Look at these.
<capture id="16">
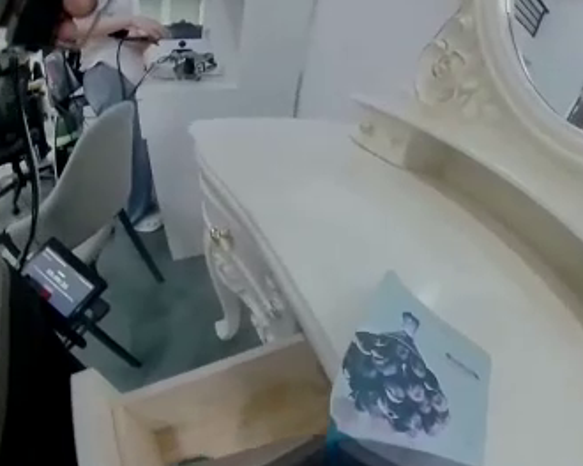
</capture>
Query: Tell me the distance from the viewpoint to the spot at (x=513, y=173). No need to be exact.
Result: 0.28 m
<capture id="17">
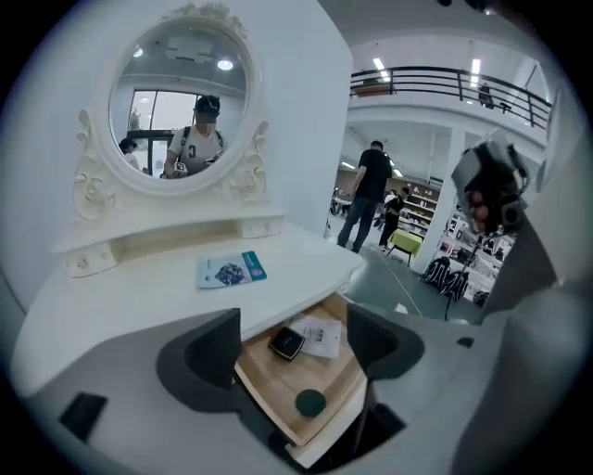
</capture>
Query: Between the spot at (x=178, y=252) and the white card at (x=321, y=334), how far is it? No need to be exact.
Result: 0.45 m
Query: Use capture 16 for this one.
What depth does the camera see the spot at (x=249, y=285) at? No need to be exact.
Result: 0.39 m
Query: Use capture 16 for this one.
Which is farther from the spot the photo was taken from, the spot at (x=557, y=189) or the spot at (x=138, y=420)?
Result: the spot at (x=557, y=189)
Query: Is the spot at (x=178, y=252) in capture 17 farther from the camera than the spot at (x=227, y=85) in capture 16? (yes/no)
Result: no
